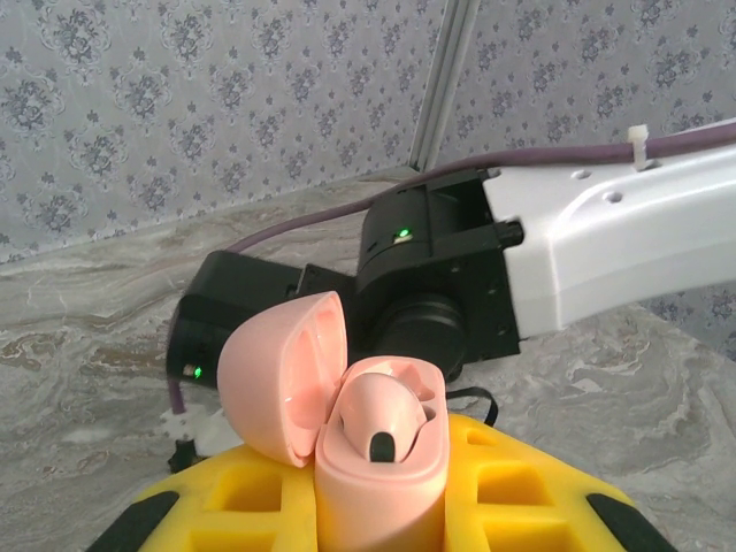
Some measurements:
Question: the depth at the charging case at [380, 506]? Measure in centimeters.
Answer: Maybe 6.0 cm.

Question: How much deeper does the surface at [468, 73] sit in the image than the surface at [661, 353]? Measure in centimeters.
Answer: 25.1 cm, approximately.

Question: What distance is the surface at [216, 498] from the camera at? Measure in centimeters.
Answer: Looks like 6.3 cm.

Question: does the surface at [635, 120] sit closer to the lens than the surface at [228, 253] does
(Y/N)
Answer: N

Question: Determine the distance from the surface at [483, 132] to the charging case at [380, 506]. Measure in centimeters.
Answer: I'd say 87.7 cm.

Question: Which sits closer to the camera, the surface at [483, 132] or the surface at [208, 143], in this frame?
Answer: The surface at [208, 143].

